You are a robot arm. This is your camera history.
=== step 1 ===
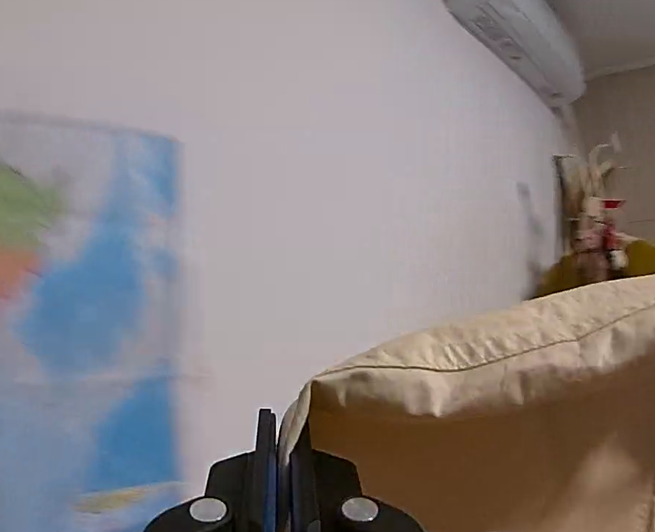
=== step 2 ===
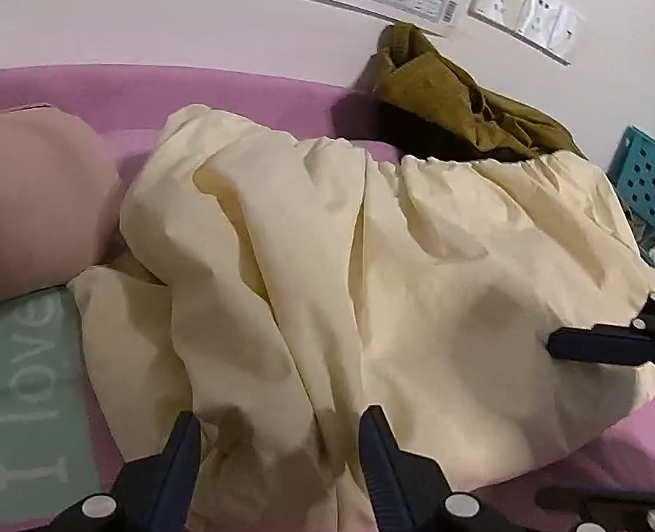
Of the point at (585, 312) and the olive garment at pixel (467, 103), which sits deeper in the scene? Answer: The olive garment at pixel (467, 103).
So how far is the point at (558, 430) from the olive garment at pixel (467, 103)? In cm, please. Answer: 32.7 cm.
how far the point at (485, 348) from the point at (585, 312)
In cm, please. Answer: 9.6 cm.
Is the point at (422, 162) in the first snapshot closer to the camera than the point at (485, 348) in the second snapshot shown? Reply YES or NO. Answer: NO.
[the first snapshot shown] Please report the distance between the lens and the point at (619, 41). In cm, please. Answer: 142.6 cm.
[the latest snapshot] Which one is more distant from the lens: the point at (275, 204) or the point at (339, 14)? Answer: The point at (339, 14).
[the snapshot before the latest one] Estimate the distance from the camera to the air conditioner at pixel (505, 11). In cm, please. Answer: 102.3 cm.
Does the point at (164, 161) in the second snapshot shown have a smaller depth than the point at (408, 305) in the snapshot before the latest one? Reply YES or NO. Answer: YES.
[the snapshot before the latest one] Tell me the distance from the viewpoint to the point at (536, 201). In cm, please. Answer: 113.3 cm.
